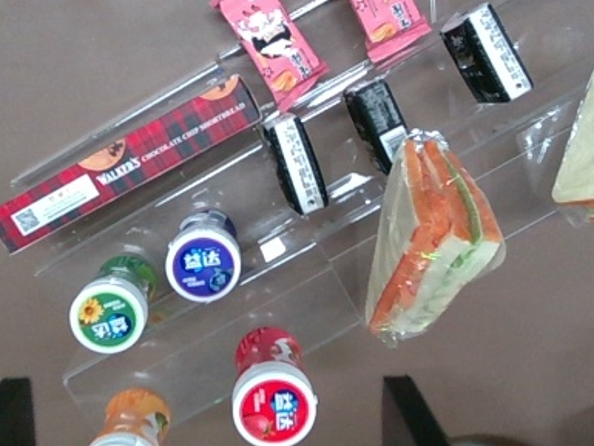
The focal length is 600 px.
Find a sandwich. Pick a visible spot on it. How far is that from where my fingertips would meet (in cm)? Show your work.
Where the fingertips would meet: at (213, 382), depth ≈ 15.5 cm
Sandwich: at (440, 239), depth ≈ 35.5 cm
Ahead = object depth - fingertip depth = 35.5 - 15.5 = 20.0 cm
Right of the fingertips ≈ 12.3 cm
Down from the fingertips ≈ -1.7 cm
Total distance = sqrt(ahead^2 + right^2 + down^2) = sqrt(20.0^2 + 12.3^2 + (-1.7)^2) = 23.5 cm
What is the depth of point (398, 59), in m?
0.56
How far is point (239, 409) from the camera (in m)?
0.38
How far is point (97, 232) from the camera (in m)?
0.58
